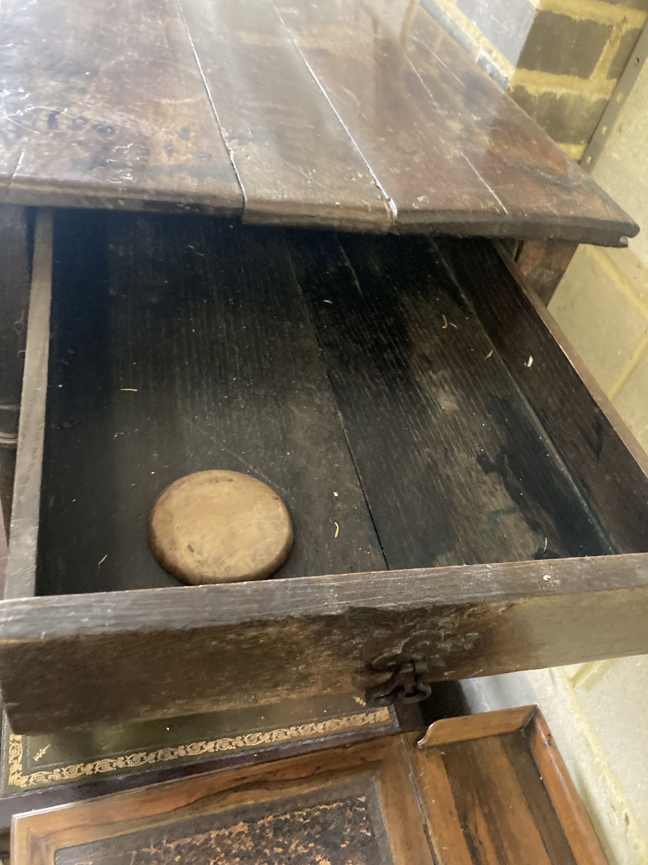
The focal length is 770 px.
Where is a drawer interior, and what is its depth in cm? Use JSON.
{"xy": [287, 401], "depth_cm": 62.1}
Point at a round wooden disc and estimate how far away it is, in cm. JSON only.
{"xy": [219, 528], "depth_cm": 51.6}
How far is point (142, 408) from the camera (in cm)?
58.6
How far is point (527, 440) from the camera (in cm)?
61.1
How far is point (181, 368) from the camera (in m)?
0.621
